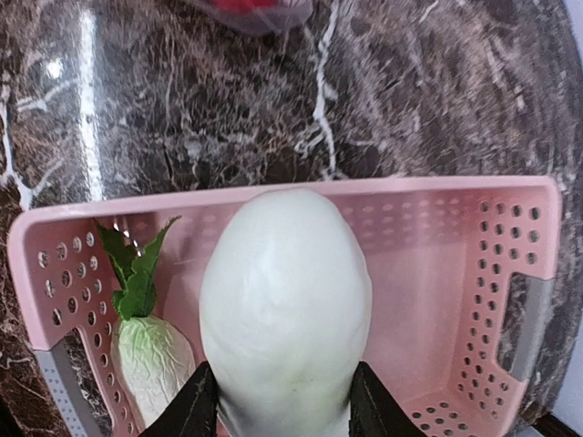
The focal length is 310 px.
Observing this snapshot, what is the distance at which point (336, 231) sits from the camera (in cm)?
8.1

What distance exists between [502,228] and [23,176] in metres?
0.35

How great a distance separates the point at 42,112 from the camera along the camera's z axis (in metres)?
0.17

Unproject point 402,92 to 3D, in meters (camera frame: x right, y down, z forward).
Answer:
(0.086, -0.092, 0.202)

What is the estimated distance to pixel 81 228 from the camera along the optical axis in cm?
15.2

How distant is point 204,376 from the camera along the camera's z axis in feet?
0.27

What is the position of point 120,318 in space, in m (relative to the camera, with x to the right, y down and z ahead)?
(-0.093, 0.057, 0.156)

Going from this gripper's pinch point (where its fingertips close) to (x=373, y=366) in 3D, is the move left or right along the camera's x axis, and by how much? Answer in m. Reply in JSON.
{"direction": "right", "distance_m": 0.071}

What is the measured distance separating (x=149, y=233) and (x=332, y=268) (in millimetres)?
146

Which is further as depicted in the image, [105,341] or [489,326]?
[489,326]

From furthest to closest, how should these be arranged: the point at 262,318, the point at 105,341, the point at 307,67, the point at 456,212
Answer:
the point at 456,212 > the point at 307,67 > the point at 105,341 > the point at 262,318

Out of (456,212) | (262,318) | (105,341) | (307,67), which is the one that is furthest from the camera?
(456,212)

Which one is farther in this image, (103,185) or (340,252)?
(103,185)

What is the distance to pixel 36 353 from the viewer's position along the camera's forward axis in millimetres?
106

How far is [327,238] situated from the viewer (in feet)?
0.26

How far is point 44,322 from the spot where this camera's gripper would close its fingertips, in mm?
111

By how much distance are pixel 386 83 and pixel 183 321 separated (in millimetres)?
218

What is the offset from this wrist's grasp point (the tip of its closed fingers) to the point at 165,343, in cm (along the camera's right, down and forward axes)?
(-6.7, 1.9, 6.6)

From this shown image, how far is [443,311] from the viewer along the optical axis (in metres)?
0.23

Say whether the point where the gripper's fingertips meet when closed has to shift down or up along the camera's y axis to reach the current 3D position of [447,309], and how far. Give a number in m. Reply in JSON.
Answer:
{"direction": "down", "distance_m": 0.023}

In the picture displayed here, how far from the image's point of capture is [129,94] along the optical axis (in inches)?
6.91

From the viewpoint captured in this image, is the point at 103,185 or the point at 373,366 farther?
the point at 373,366

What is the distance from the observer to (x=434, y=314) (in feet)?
0.74

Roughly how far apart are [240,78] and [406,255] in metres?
0.17

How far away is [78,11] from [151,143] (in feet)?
0.41

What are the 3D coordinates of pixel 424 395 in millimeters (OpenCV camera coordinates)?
(131, 163, 236)

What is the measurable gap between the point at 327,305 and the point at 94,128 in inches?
7.36
